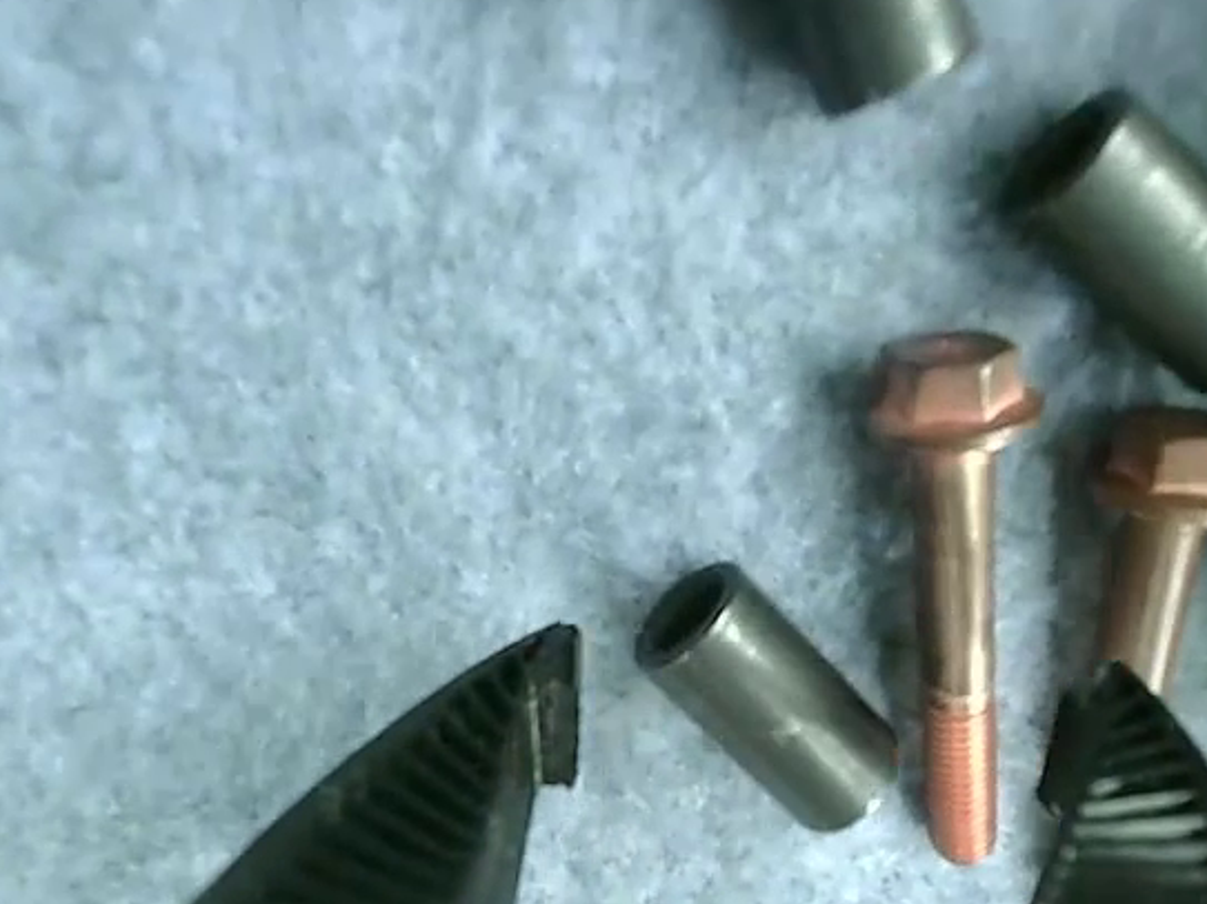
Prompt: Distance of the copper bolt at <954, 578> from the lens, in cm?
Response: 12.4 centimetres

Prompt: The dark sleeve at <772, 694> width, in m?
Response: 0.016 metres

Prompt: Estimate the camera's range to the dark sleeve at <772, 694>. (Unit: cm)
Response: 12.1 centimetres

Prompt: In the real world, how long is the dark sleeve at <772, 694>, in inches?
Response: 1.4 inches

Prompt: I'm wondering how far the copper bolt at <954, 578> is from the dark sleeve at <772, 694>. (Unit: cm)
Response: 2.7 centimetres

